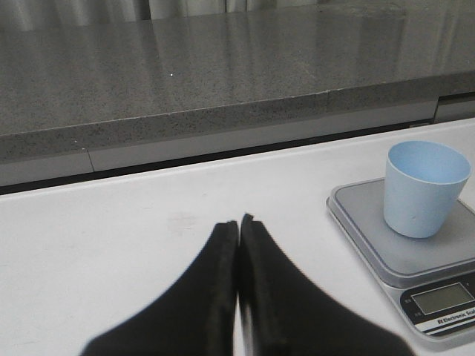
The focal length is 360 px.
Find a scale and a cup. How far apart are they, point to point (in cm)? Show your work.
Scale: pixel (426, 274), depth ≈ 34.9 cm
Cup: pixel (427, 173), depth ≈ 39.2 cm
Gap in the image plane ≈ 9.7 cm
Depth gap = 39.2 - 34.9 = 4.3 cm
Straight-line distance = sqrt(gap in the image plane^2 + depth gap^2) = sqrt(9.7^2 + 4.3^2) = 10.6 cm
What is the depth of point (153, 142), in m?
0.55
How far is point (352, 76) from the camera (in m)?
0.61
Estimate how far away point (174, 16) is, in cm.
104.5
